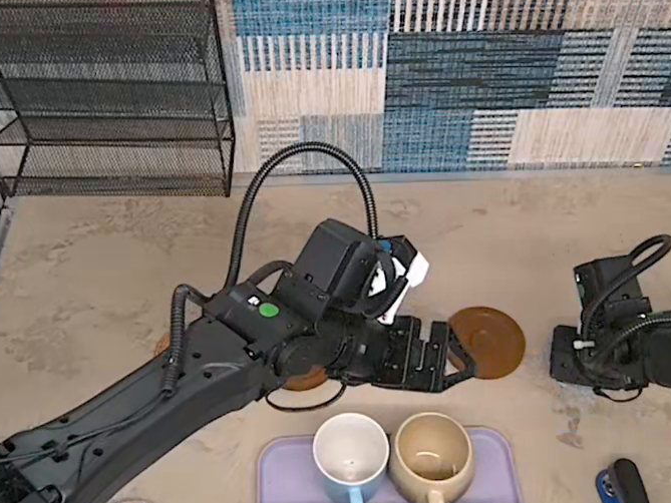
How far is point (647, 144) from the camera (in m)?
1.23
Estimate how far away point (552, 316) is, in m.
1.06
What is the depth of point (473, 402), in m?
0.98
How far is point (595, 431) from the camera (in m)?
0.96
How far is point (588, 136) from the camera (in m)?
1.22
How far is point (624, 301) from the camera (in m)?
0.79
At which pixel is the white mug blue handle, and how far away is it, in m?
(348, 450), 0.888 m
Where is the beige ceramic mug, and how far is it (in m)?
(431, 460), 0.914 m
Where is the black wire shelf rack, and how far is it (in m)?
(110, 88), 1.133 m
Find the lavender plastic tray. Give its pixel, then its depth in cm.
(291, 481), 90.3 cm
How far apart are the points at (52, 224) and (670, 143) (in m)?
1.00
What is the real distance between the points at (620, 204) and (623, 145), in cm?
11.3
